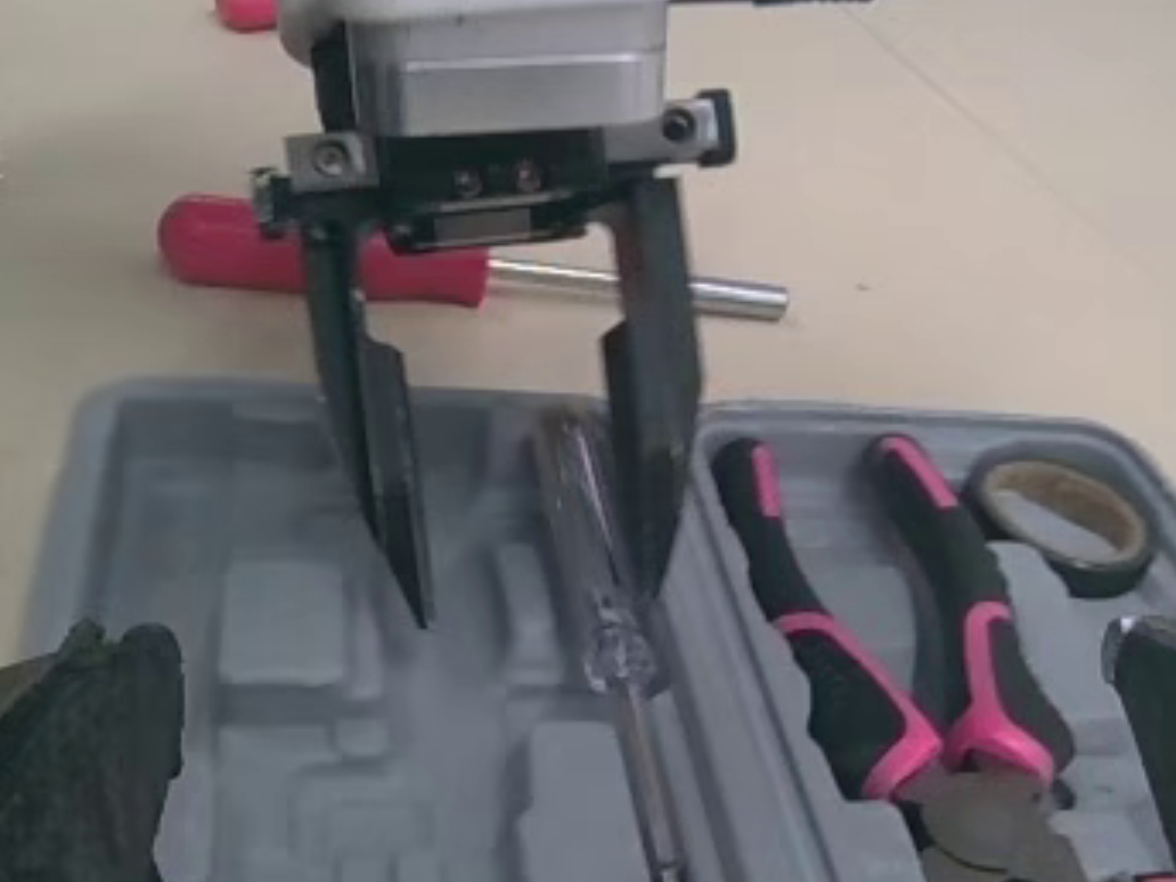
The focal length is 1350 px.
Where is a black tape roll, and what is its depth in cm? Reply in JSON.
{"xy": [1020, 487], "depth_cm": 31.3}
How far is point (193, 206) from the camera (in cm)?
34.9
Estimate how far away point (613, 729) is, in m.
0.231
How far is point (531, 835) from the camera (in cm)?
21.0
